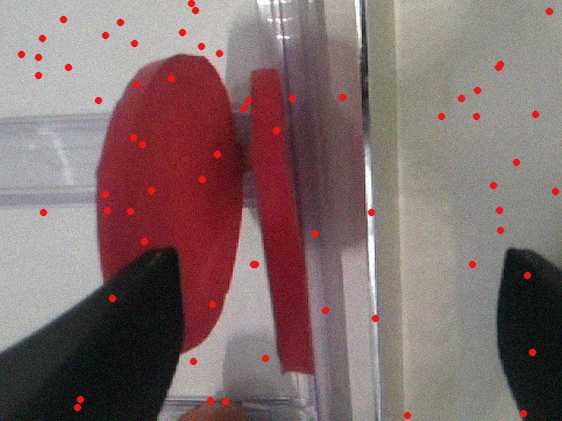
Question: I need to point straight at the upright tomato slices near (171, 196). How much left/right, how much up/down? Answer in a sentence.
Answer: The offset is 1.6 in left and 0.3 in up.

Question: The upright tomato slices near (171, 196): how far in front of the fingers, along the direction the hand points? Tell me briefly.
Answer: 0.9 in.

